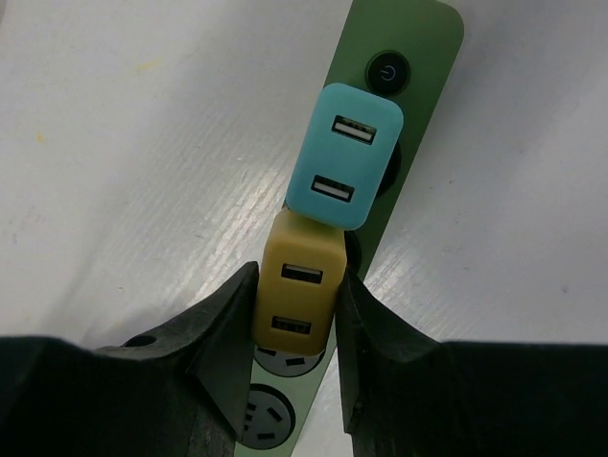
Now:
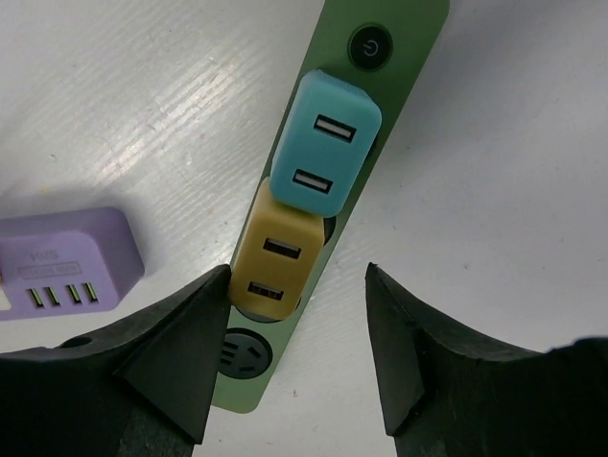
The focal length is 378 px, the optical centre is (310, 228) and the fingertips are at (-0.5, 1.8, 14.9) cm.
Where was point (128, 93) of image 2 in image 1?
[174, 212]
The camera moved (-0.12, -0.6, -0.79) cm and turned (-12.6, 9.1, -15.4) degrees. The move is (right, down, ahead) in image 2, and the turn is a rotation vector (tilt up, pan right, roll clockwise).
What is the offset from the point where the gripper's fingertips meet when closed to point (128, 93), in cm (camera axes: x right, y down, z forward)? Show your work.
Match in image 1: (174, 212)
Lens distortion: small
With the camera's turn undone = (174, 212) rotated by (12.6, -9.1, 15.4) degrees = (116, 73)
Parallax in y = 73 - 93 = -20 px
Pixels from centre = 73 - 228 = -155 px
Depth = (focal length × move down - pixels from centre × move ahead) / parallax = (378 × (-0.6) - (-155) × (-0.79)) / (-20) = (-226.8 - 122.45) / (-20) = -349.25 / (-20) = 17.5 cm
Right of the camera ≈ -8.5 cm
Down from the camera ≈ -6.3 cm
From the fingertips = (right, down, depth) - fingertips = (-8.5, -6.3, 17.5) - (-0.5, 1.8, 14.9) = (-8.0, -8.1, 2.6) cm
Between the fingers? no
